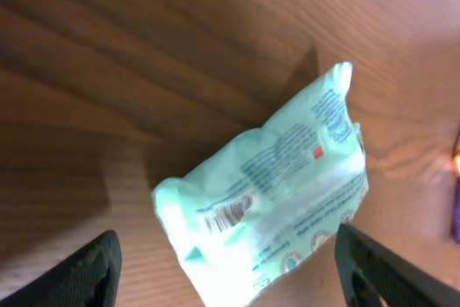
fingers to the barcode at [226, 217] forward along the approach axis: 0.03 m
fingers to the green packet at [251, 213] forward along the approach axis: 0.03 m
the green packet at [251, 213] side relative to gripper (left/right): Right
